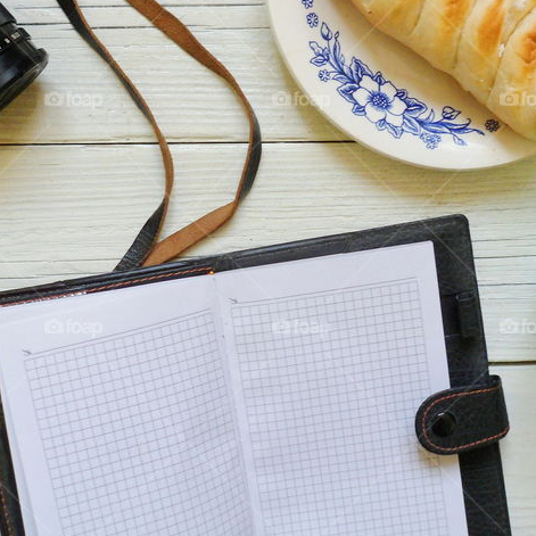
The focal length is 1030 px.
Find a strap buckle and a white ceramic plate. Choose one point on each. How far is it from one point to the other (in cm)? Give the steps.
Strap buckle: pixel (463, 418), depth ≈ 50.9 cm
White ceramic plate: pixel (390, 66), depth ≈ 52.9 cm
Offset across the image ≈ 18.0 cm
Depth offset = 52.9 - 50.9 = 2.0 cm
Straight-line distance = √(offset across the image² + depth offset²) = √(18.0² + 2.0²) = 18.1 cm
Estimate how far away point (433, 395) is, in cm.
51.0
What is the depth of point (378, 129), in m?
0.518
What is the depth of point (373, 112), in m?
0.521
